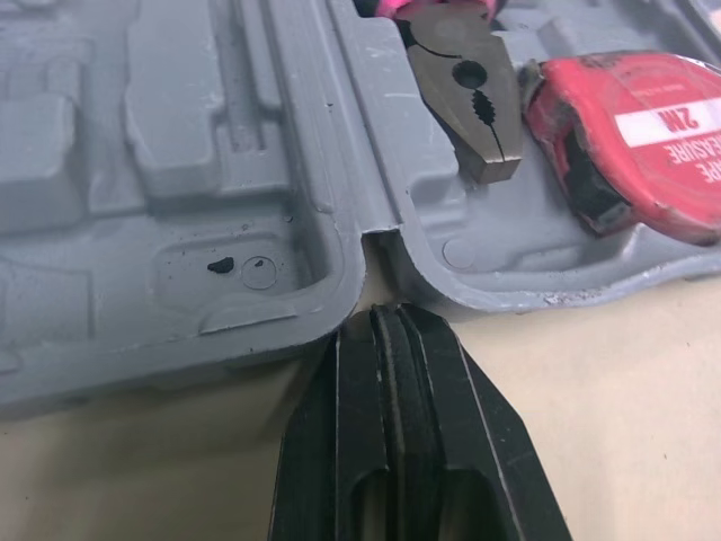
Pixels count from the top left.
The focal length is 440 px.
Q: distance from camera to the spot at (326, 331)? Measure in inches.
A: About 2.9 in from the camera.
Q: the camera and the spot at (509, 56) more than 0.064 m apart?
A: Yes.
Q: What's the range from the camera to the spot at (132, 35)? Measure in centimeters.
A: Around 9.9 cm.
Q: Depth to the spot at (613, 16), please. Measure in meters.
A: Close to 0.145 m.
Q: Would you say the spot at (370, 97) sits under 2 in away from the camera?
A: No.
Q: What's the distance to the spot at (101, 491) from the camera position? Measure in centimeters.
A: I'd estimate 8.3 cm.
